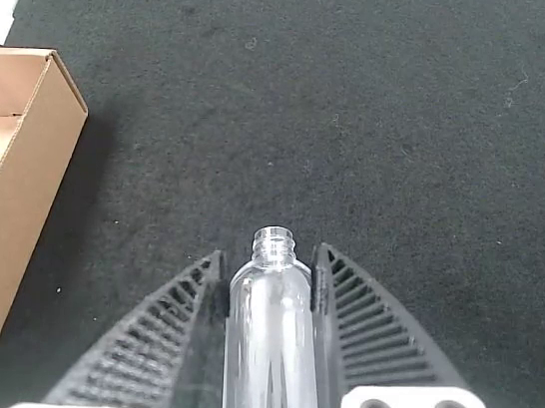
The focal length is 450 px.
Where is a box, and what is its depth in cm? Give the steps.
Pixel: (13, 142)
Edge pixels: (8, 312), (25, 48)
Size in pixels = √((25 − 8)² + (312 − 48)²) = 265 px
Physical size ≈ 14.2 cm
Depth = focal length × physical size / size in pixels = 450 × 14.2 / 265 = 24.1 cm
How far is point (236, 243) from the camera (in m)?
0.243
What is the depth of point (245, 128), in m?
0.285
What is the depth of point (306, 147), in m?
0.271
